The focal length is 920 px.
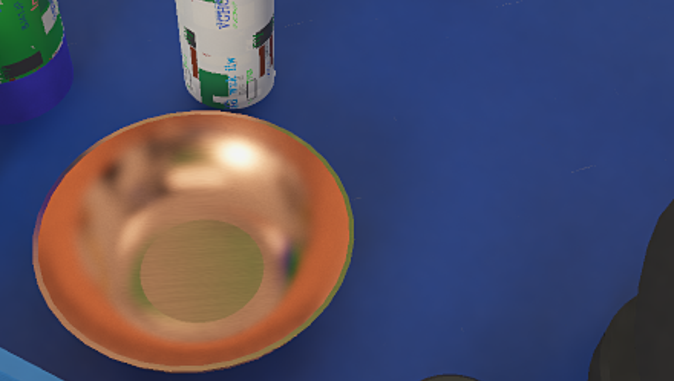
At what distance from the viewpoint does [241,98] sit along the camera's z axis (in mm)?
651

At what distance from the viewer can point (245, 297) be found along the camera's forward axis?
569mm

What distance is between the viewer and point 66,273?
1.794ft

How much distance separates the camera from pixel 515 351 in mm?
559

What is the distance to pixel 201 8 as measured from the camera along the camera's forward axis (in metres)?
0.585

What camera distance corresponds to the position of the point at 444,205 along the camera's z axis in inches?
24.52

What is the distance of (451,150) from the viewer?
65.3cm
